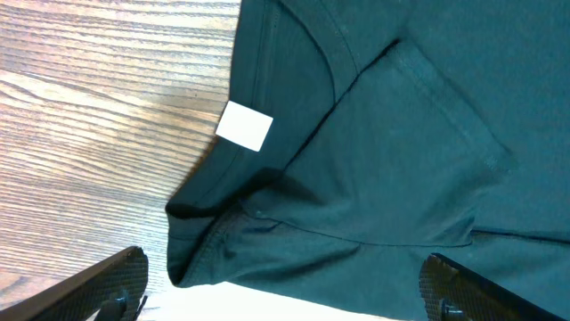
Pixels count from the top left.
The black T-shirt near <408, 168> is how far from the white label near <244, 124>, in cm? Just the number. 13.6
How much jaw opening does the white label near <244, 124> require, in cm? Just the number. 3.4
